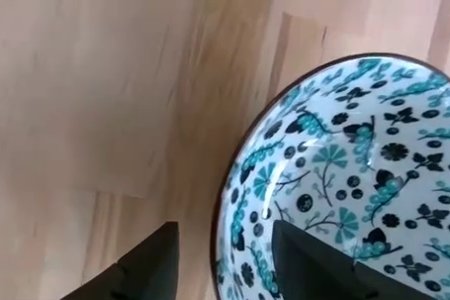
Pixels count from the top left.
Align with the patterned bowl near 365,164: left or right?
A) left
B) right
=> B)
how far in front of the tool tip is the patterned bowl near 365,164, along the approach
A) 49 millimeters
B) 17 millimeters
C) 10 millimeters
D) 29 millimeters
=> A)
